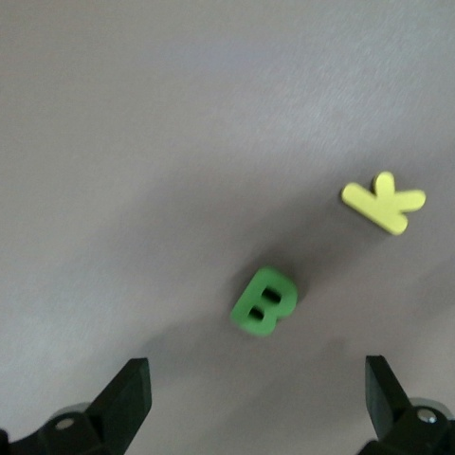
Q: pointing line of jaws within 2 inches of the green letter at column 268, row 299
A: yep
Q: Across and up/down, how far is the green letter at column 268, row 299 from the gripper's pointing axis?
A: You'd move 0.2 inches right and 0.9 inches up.
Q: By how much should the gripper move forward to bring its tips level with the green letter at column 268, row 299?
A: I'd say 0.7 inches.
